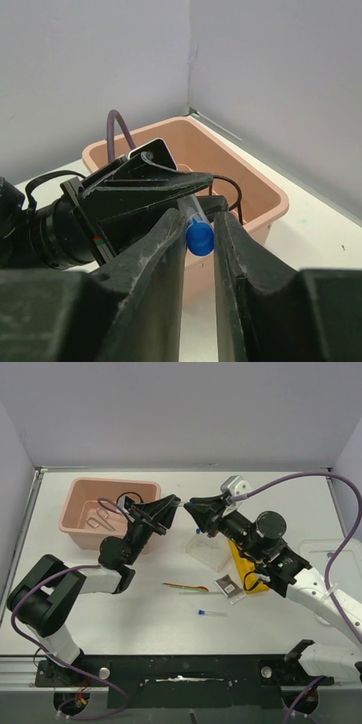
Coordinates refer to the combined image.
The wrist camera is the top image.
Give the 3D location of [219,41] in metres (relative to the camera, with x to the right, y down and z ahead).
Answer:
(0.090, -0.322, 0.740)

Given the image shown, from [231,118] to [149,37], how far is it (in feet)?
0.889

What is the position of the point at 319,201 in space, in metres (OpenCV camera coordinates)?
(0.284, 0.041, 0.645)

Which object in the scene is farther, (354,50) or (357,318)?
(354,50)

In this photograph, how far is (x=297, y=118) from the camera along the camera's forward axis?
2.153 ft

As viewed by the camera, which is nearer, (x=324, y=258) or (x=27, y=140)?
(x=324, y=258)

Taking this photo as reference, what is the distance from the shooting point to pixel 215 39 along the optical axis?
75.0 cm

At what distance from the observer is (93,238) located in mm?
221

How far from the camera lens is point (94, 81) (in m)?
0.720

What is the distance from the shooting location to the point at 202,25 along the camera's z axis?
76.5 centimetres

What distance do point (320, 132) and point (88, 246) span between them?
0.546 metres

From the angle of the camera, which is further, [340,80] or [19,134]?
[19,134]

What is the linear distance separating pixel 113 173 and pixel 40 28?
1.627ft

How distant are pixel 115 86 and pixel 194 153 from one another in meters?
0.272

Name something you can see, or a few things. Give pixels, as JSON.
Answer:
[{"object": "blue-capped clear tube", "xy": [200, 235]}]

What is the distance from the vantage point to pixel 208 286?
0.482 meters

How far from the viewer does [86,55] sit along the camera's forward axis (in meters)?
0.680

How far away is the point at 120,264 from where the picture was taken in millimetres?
86
